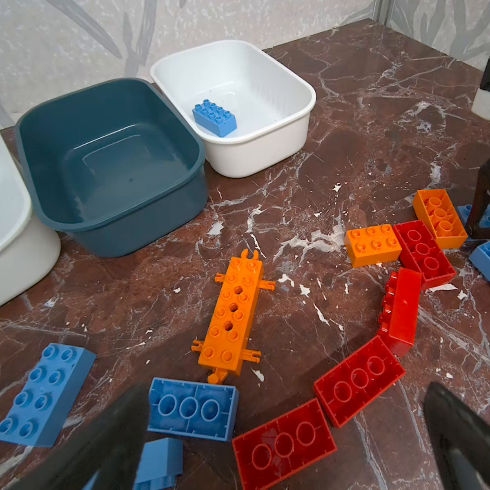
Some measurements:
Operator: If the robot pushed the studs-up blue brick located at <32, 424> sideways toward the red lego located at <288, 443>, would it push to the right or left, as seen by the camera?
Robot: right
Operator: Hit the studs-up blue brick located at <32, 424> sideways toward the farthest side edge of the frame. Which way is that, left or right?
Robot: right
